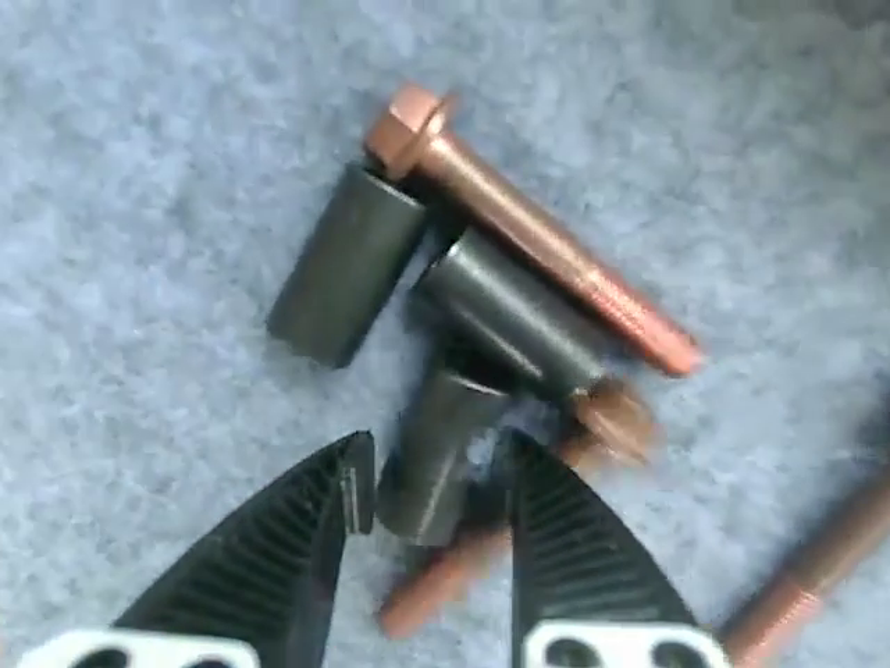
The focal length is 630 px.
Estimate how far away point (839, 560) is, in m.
0.125
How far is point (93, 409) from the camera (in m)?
0.130
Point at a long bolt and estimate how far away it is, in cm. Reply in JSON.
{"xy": [536, 230], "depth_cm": 11.1}
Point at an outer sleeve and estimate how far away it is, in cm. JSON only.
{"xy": [345, 265], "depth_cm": 11.0}
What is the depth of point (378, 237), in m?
0.109
